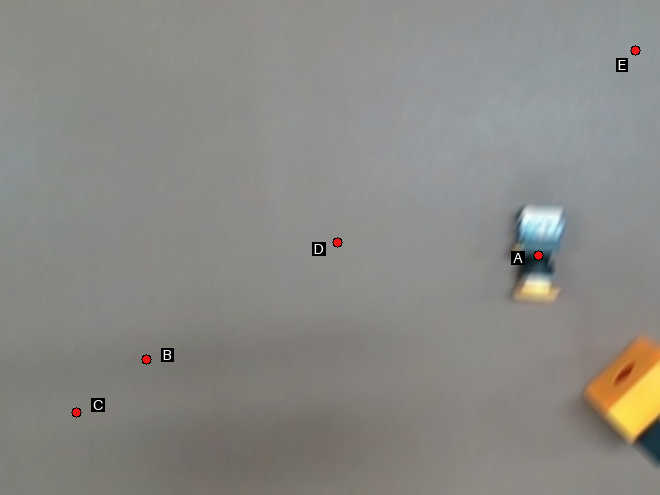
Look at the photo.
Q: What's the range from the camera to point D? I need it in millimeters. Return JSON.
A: {"answer_mm": 650}
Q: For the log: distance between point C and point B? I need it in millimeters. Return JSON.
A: {"answer_mm": 87}
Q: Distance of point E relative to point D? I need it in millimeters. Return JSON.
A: {"answer_mm": 310}
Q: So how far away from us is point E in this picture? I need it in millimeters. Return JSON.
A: {"answer_mm": 611}
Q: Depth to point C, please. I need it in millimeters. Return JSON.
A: {"answer_mm": 686}
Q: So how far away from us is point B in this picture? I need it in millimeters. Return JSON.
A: {"answer_mm": 675}
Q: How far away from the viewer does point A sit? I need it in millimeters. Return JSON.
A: {"answer_mm": 609}
